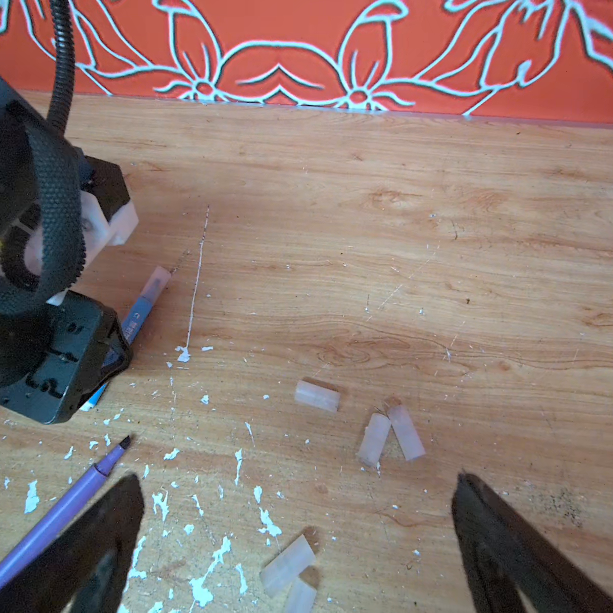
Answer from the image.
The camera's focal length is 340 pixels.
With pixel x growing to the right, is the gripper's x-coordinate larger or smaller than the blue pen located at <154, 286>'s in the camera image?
larger
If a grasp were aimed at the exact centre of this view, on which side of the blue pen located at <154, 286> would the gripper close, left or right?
right
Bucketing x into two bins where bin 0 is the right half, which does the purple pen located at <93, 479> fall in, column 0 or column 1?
column 1
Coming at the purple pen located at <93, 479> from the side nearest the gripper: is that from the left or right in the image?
right
